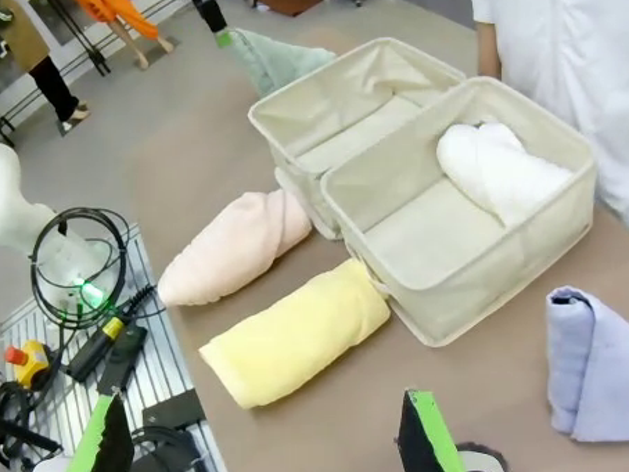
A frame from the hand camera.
Give a pixel on a yellow roll, and its distance along the optical axis in cm.
<298, 330>, 57.1 centimeters
is the spot at <604, 98> behind the spot at <373, 201> depth-wise
Return a boolean.
False
Give a pixel on a white rolled towel, and its distance along the optical axis in cm.
<507, 175>, 58.7 centimeters
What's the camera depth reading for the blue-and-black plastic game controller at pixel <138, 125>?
I can't tell, because I don't see any blue-and-black plastic game controller.
